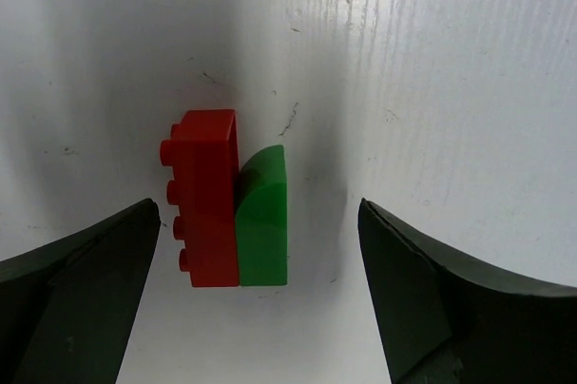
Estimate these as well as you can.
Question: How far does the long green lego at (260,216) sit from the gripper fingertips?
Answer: About 1.7cm.

